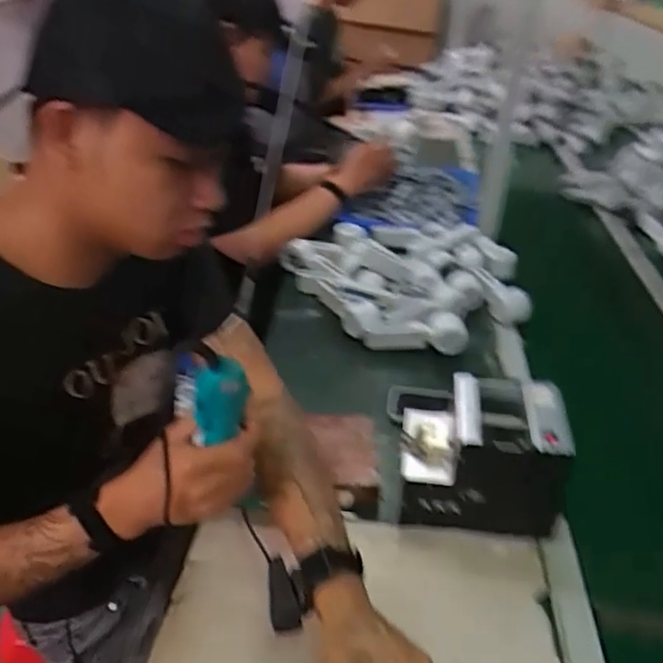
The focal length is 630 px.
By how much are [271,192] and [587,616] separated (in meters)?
1.249

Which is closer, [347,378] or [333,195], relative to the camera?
[347,378]

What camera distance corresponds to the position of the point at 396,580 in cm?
69.6

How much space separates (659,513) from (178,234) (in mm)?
1546

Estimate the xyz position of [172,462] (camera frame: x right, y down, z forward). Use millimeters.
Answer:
(-148, 122, 584)

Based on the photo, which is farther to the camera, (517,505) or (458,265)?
(458,265)

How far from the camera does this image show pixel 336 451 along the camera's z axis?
799 millimetres

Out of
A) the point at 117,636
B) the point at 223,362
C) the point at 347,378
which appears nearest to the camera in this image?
the point at 223,362

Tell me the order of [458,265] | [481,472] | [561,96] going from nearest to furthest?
[481,472]
[458,265]
[561,96]

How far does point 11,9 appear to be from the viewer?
6.809 feet

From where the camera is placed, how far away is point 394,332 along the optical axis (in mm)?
1052

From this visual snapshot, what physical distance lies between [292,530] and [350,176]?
1.110m

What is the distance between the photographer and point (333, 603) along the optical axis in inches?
22.57

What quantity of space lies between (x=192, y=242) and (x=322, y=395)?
20.18 inches

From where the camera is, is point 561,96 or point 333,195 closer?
point 333,195

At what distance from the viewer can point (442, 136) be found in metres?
2.091

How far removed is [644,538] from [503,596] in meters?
1.166

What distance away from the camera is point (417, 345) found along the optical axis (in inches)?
41.55

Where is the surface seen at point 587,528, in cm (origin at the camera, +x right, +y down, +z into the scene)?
(72.2, 55.7, 176.9)

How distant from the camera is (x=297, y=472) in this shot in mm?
662

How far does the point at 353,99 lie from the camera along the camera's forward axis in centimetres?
240.3

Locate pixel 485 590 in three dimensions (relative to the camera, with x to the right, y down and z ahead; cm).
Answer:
(16.7, 28.0, 68.0)

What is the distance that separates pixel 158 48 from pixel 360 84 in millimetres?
2091
